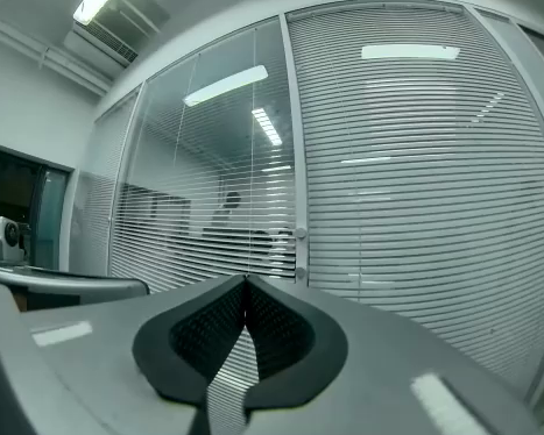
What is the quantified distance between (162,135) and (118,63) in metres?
1.956

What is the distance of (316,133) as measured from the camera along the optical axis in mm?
529

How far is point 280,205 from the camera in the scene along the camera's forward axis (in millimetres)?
548

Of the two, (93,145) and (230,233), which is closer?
(230,233)

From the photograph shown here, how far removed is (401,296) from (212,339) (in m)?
0.531

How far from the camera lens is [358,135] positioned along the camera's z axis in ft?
1.599

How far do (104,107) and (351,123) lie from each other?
2389mm

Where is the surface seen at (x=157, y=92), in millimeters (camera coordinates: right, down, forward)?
(-759, -835, 855)

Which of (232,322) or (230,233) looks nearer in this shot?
(232,322)

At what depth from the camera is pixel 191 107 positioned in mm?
720

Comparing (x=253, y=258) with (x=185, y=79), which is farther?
(x=185, y=79)

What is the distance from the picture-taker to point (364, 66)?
0.486m

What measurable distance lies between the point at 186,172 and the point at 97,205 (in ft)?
3.073

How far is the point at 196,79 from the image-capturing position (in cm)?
74.0

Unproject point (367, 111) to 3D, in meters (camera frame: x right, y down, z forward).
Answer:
(0.320, -0.334, 0.481)

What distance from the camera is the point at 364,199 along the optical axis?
0.472 m

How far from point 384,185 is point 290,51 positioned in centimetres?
65.2

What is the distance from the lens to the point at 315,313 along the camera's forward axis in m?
0.070

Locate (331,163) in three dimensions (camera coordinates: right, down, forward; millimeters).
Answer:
(182, -160, 508)

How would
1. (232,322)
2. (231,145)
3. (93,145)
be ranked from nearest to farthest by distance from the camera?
(232,322), (231,145), (93,145)

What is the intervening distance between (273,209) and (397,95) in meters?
0.575

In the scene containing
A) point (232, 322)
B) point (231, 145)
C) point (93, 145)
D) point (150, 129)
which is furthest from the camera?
point (93, 145)

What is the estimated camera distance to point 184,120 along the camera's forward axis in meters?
0.723
